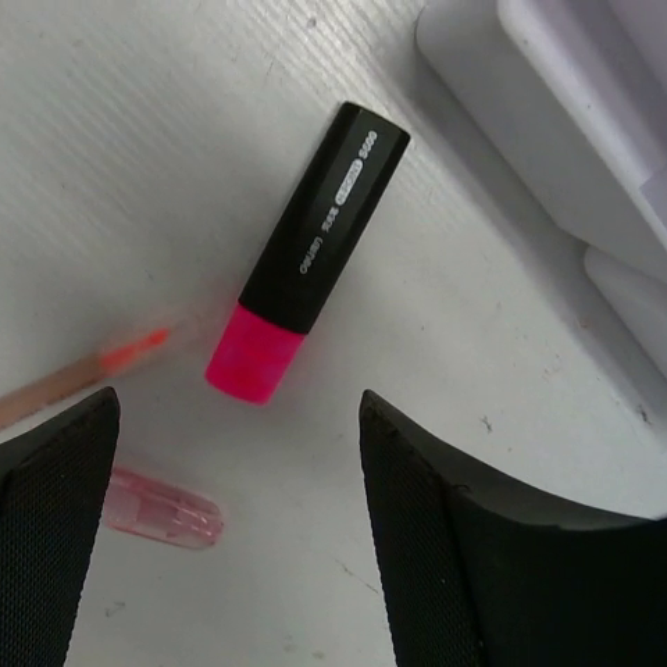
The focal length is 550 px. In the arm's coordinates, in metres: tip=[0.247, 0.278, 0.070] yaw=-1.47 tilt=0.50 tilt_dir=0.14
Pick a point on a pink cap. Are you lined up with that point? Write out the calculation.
Pink cap: pixel (254, 353)
Going straight down, the gripper lands at: (244, 343)
Error right in the picture ≈ 0.004 m
Error up in the picture ≈ -0.003 m
Picture right, in the arm's axes = (cos(yaw), sin(yaw)) = (cos(-1.47), sin(-1.47)) = (0.101, -0.995)
Picture up, in the arm's axes = (-sin(yaw), cos(yaw)) = (0.995, 0.101)
Move = error right × picture right + error up × picture up = 0.004 × (0.101, -0.995) + (-0.003) × (0.995, 0.101) = (-0.003, -0.004) m
Goal = tip + move = (0.247, 0.278) + (-0.003, -0.004) = (0.244, 0.274) m
Distance to move = √((-0.003)² + (-0.004)²) = 0.005 m
Lined up (within 0.02 m)? 0.005 < 0.02, so yes
